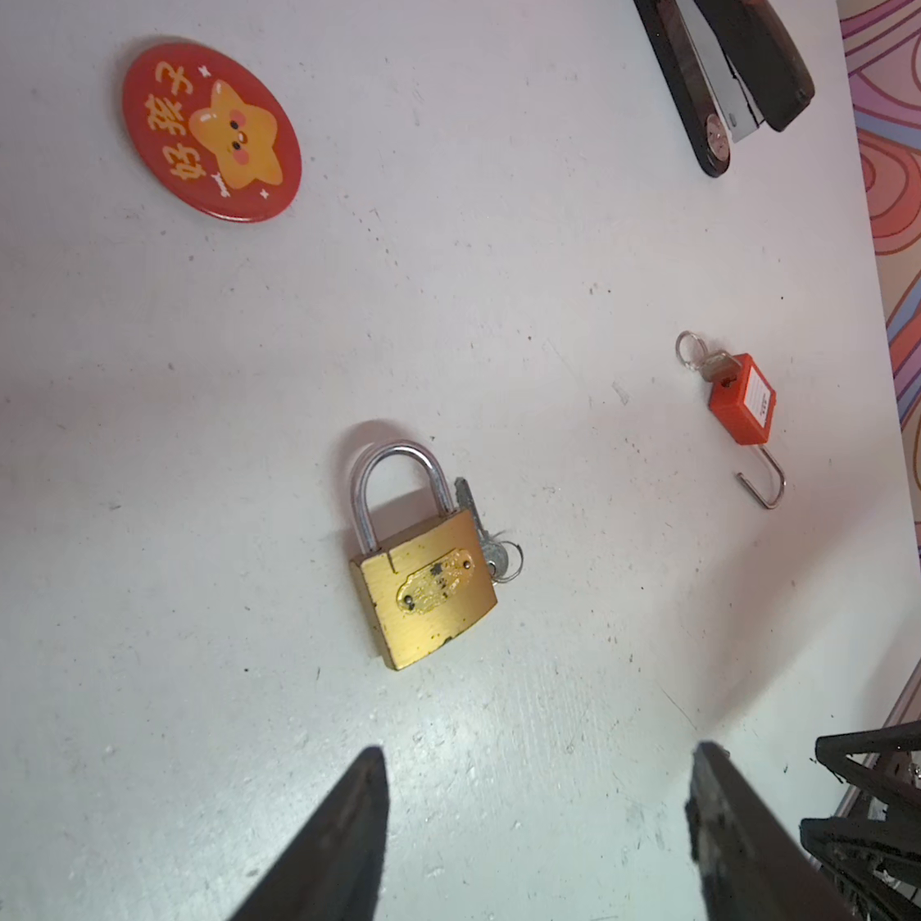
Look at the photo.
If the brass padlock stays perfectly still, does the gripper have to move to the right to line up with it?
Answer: No
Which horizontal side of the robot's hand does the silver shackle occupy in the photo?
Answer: Left
